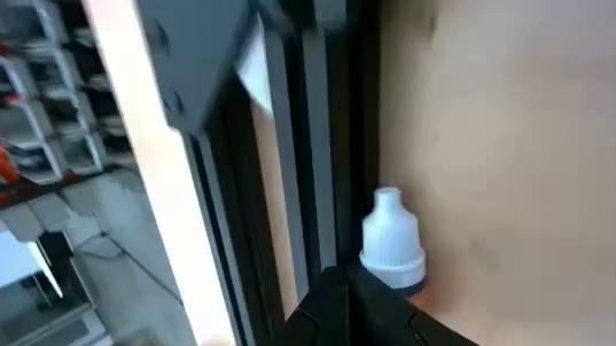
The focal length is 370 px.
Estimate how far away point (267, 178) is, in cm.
13.5
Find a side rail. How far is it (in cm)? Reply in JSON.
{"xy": [320, 138], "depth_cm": 9.2}
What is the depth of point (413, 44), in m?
0.09
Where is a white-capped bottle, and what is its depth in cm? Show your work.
Location: (394, 242)
Opposite edges: (363, 241), (420, 241)
Size in pixels = 420 - 363 = 57 px
Physical size ≈ 1.5 cm
Depth = focal length · physical size / size in pixels = 370 · 1.5 / 57 = 9.7 cm
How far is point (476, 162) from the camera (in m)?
0.09
